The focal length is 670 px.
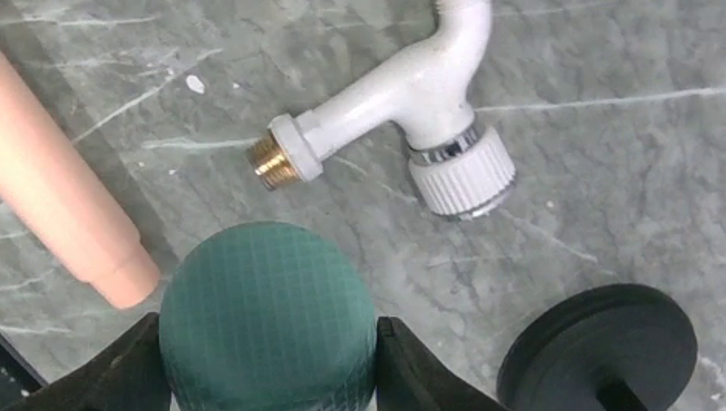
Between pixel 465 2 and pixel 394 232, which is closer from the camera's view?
pixel 465 2

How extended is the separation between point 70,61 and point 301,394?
7.02 inches

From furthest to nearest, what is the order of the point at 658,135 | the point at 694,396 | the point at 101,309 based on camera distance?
1. the point at 694,396
2. the point at 658,135
3. the point at 101,309

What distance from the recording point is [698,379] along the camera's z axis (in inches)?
16.17

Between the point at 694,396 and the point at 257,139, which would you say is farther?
the point at 694,396

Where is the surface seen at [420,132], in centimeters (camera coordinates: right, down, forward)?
(2.1, -2.8, 26.1)

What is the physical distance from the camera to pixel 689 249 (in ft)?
1.174

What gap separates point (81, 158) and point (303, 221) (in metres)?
0.098

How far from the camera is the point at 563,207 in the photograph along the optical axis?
325 millimetres

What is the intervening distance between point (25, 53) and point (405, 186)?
162 millimetres

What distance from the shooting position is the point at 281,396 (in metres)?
0.118

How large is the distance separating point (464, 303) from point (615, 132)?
0.106 m

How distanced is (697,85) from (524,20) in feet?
0.301

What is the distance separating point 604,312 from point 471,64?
0.159 meters

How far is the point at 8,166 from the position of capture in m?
0.219

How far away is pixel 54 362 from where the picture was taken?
30.0 centimetres

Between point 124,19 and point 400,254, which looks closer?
point 124,19

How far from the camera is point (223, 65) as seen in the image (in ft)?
0.836

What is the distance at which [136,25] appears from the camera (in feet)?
0.788

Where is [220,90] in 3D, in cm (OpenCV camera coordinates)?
(-5.6, -4.5, 25.9)

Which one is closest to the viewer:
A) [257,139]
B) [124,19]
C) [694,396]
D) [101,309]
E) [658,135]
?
[124,19]

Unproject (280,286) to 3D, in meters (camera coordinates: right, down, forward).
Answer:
(-0.016, 0.015, 0.126)

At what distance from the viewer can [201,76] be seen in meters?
0.255
